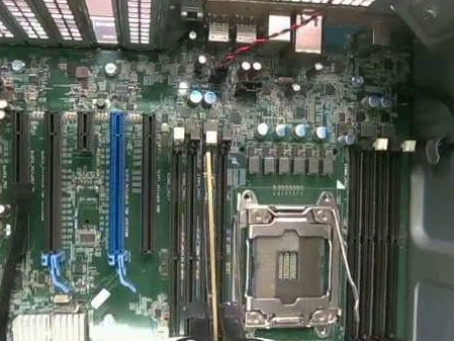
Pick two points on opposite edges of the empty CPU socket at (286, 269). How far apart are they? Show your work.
Actual size ≈ 8.4 cm
Edge pixels: (286, 204), (286, 327)
Apparent size = 327 - 204 = 123 px
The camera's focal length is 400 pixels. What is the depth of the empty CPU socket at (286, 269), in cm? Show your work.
Distance from the camera = focal length · actual size / apparent size = 400 · 8.4 / 123 = 27.3 cm
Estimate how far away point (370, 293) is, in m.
0.281
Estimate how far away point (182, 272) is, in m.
0.267
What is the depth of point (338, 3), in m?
0.237
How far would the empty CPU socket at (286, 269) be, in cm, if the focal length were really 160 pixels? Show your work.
Distance from the camera = focal length · actual size / apparent size = 160 · 8.4 / 123 = 10.9 cm
